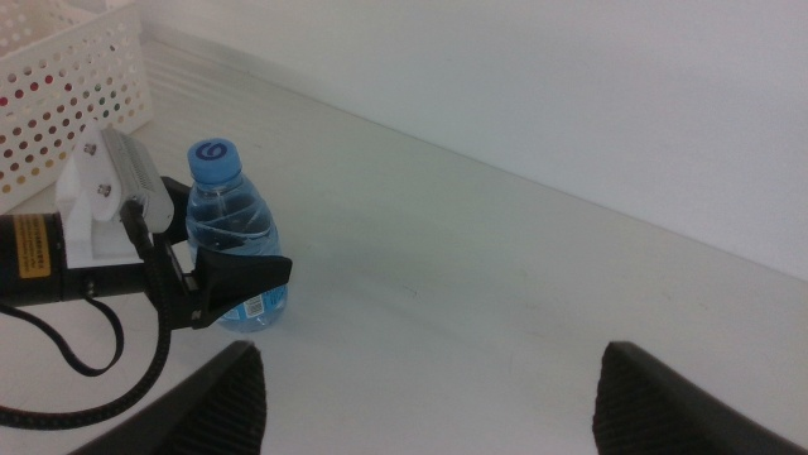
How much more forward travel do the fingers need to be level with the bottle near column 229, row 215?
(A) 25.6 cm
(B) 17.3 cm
(A)
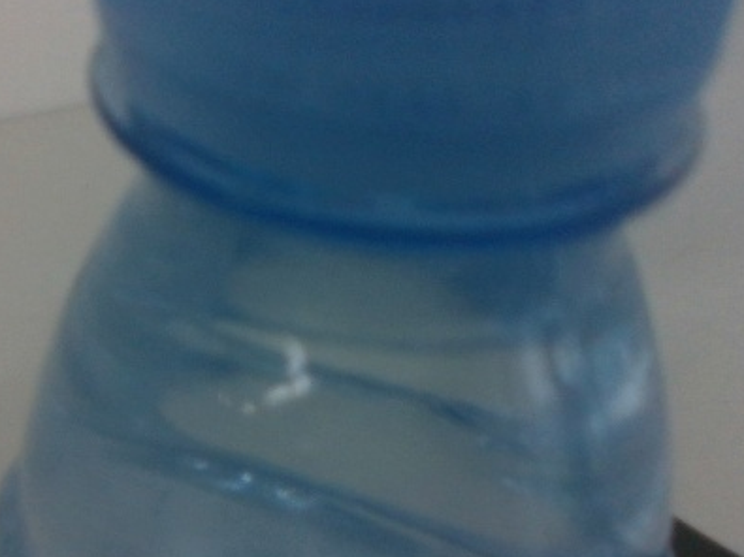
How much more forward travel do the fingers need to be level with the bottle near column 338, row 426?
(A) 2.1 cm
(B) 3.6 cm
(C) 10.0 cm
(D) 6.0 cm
(C)
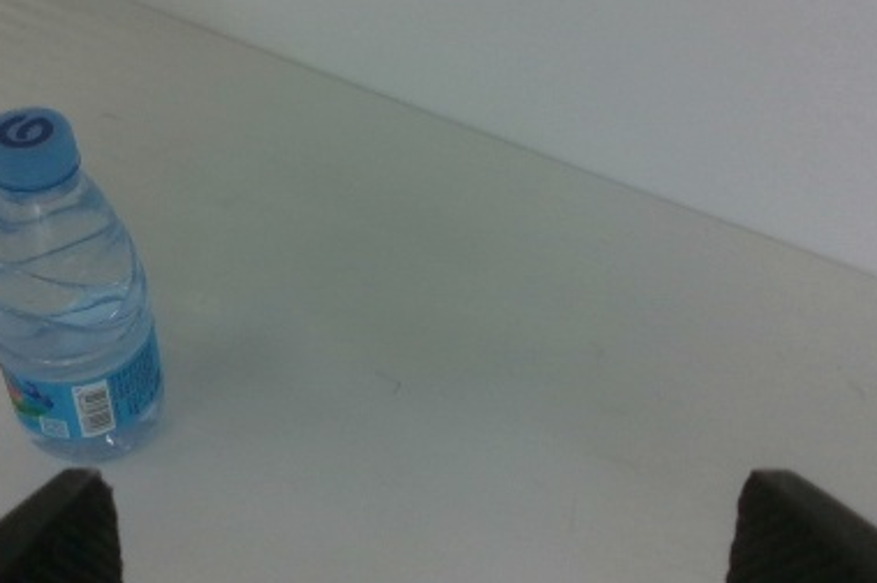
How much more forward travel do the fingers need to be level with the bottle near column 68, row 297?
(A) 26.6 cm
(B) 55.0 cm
(A)
